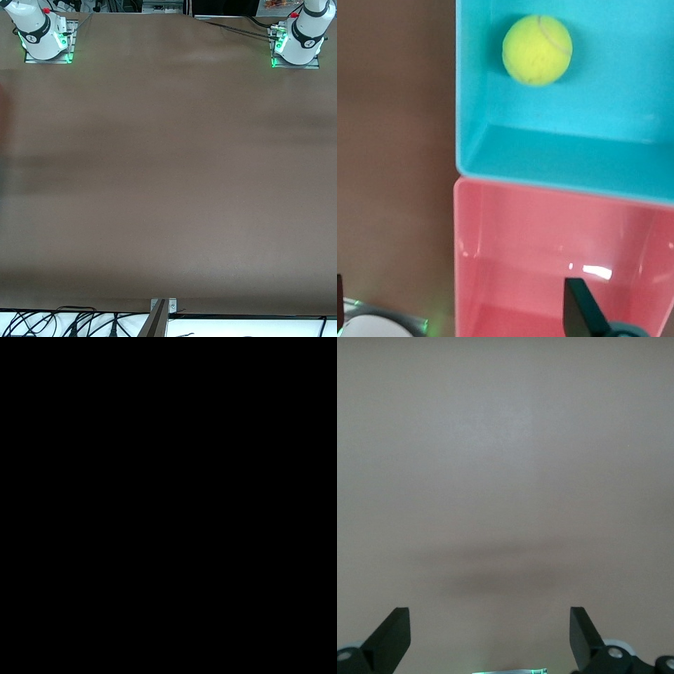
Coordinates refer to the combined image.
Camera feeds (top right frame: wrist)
Does the tennis ball at (538,49) surpass 0.14 meters in width? no
